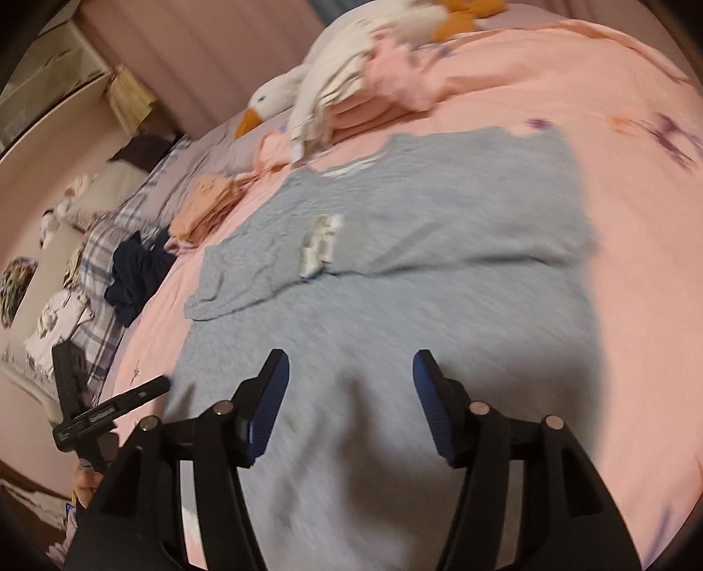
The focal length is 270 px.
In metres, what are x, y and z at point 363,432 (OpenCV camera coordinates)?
(0.006, 0.085, 0.141)

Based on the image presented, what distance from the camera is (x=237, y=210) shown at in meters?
0.501

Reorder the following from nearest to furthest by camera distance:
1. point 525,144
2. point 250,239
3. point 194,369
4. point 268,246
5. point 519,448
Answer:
point 519,448 → point 525,144 → point 194,369 → point 268,246 → point 250,239

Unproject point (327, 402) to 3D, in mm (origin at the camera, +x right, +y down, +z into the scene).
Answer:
(-17, 75, 164)

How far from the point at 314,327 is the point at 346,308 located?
2.9 cm

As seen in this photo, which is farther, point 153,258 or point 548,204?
point 153,258

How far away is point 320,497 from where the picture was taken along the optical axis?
0.406ft

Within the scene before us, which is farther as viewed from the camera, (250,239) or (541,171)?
(250,239)

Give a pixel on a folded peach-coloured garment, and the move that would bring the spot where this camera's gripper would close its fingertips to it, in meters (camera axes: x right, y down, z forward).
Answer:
(205, 206), offset (-0.304, -0.202, 0.347)

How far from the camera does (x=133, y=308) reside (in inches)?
21.14

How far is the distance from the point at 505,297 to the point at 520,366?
0.045m

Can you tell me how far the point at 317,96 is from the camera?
13.37 inches

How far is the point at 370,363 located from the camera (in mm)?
168

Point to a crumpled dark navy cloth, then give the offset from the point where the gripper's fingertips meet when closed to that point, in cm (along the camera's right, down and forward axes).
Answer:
(137, 272), offset (-52.0, -7.1, 36.5)

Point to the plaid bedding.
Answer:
(105, 246)

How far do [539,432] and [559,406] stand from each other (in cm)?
5.6

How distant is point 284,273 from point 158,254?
0.505 meters

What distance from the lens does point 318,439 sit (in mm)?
149

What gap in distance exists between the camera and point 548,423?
0.060 meters

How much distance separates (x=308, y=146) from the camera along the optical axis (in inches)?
16.78
